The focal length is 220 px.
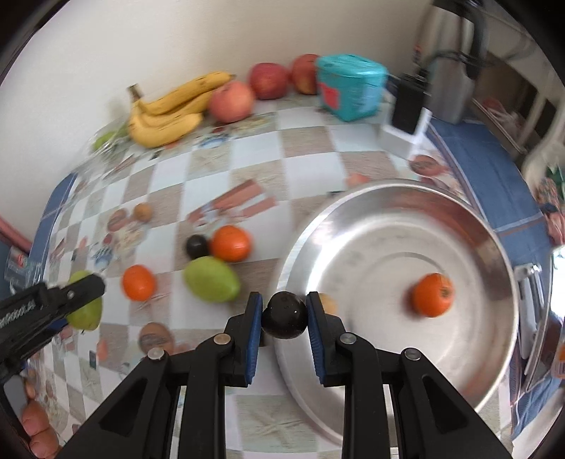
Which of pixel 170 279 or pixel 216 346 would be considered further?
pixel 170 279

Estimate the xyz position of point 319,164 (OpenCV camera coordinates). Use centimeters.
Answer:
(4.3, -9.1, 23.5)

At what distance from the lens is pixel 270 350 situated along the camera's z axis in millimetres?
165

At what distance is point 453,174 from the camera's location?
0.204 meters

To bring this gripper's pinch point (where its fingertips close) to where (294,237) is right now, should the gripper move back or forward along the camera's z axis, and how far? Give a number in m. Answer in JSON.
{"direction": "forward", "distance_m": 0.039}

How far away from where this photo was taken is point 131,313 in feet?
0.647

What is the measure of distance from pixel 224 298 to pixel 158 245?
0.124 m

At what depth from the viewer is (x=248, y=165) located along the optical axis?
0.826ft

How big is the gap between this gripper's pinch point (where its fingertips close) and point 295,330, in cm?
2.3

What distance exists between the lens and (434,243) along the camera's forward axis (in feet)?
0.573

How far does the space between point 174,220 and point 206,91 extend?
0.250 metres

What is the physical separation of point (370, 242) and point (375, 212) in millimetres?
28

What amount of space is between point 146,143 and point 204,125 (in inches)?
4.45

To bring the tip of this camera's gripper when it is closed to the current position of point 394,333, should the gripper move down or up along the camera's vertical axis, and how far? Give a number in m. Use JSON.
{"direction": "down", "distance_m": 0.039}

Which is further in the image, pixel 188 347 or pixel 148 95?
pixel 148 95

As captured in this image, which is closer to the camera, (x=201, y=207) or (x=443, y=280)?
(x=443, y=280)

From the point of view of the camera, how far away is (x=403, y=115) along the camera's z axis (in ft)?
0.612

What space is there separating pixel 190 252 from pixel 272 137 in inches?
7.29

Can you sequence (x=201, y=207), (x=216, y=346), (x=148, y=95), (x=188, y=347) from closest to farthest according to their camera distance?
(x=216, y=346), (x=188, y=347), (x=201, y=207), (x=148, y=95)

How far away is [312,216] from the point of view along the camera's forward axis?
0.564 feet

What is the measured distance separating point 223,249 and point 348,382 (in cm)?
14.2

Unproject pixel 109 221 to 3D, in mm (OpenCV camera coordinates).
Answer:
(-275, -34, 266)

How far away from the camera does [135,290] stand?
0.585 ft

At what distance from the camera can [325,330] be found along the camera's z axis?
3.53 inches

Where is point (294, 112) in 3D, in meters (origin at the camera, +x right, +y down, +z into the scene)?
(0.020, -0.200, 0.290)

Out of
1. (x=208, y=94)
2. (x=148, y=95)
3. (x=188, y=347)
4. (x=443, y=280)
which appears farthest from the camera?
(x=148, y=95)

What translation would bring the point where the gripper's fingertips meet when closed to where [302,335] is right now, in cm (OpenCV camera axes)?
(1.6, 3.7, 3.1)
